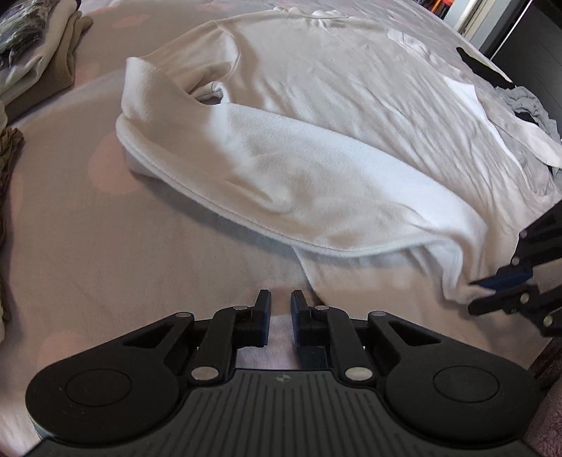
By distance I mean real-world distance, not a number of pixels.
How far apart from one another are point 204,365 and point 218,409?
0.02 metres

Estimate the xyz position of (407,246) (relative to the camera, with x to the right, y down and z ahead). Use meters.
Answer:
(0.092, 0.009, 0.175)

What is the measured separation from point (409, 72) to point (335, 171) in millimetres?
289

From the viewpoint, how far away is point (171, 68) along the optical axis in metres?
0.23

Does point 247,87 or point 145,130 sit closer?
point 145,130

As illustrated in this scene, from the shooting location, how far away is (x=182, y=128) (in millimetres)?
194

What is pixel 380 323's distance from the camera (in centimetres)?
8.6

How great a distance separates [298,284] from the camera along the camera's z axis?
0.563 feet

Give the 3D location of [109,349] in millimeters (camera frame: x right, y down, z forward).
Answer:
(-52, 34, 60)

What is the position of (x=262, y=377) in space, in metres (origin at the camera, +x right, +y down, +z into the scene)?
(-0.005, 0.036, 0.059)

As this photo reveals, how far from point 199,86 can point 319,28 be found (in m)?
0.26

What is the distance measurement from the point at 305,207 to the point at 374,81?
229 mm

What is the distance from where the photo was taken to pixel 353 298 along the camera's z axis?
164 mm

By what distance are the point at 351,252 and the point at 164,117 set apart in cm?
17.8

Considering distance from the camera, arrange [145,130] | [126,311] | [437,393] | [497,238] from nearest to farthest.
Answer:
[437,393] → [126,311] → [145,130] → [497,238]

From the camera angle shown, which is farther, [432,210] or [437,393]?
[432,210]

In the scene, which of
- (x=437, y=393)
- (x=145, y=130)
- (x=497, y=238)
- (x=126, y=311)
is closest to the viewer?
(x=437, y=393)

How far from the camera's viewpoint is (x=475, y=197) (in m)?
0.24

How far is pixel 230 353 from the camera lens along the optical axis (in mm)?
70

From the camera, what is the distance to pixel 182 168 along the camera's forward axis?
160mm

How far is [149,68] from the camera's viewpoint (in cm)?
16.6

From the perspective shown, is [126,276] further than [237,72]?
No

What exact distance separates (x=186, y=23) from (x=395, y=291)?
1.422ft
